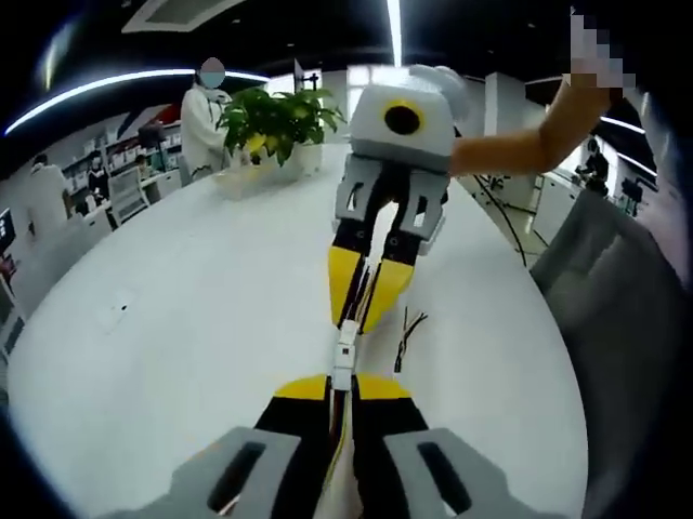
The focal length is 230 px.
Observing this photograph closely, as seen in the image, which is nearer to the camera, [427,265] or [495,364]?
[495,364]

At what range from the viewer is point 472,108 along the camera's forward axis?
3682 millimetres

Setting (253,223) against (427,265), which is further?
(253,223)

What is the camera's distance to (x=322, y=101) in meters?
0.526

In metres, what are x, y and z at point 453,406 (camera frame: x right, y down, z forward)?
(0.086, 0.109, 0.142)

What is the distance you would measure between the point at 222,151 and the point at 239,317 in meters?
1.270

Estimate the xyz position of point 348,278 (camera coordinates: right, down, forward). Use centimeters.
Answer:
(0.2, 0.7, 14.6)

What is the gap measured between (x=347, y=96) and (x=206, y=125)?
4.786 m

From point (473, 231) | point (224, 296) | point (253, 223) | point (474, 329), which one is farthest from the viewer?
point (253, 223)

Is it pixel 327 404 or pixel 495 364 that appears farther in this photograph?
pixel 495 364

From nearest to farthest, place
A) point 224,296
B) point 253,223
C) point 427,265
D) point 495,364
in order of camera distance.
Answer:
point 495,364, point 224,296, point 427,265, point 253,223

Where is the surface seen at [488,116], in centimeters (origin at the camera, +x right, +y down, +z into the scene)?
(325.6, -341.8, 352.1)

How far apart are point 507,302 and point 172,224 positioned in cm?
72.6

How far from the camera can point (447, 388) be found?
0.510ft

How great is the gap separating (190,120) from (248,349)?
1461 mm

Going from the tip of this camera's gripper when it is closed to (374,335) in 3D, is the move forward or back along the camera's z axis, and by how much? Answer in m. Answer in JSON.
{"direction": "forward", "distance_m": 0.083}

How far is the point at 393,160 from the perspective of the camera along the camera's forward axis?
161 mm

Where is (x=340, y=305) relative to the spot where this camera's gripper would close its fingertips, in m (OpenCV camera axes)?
(0.000, -0.027, 0.019)

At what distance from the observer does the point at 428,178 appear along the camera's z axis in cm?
15.8

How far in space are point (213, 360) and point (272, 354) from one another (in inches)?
2.41

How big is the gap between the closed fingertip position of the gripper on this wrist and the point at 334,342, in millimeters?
81

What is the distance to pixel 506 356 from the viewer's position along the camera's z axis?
0.170 metres

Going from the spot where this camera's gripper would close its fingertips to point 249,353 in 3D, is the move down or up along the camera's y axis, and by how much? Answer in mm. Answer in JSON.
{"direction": "down", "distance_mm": 29}

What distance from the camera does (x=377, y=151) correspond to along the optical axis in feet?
0.514

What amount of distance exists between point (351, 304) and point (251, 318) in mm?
134

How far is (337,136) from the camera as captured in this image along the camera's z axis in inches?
188.62

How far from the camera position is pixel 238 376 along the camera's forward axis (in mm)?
169
